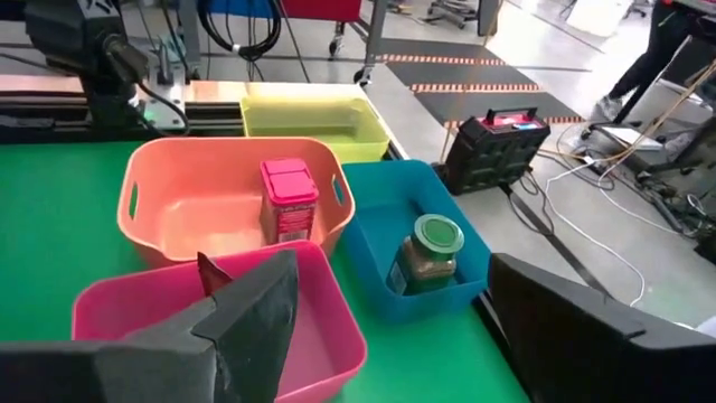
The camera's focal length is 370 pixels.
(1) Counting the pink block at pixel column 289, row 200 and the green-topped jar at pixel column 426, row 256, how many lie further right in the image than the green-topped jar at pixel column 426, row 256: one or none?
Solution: none
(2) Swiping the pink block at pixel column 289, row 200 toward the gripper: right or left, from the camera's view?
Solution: right
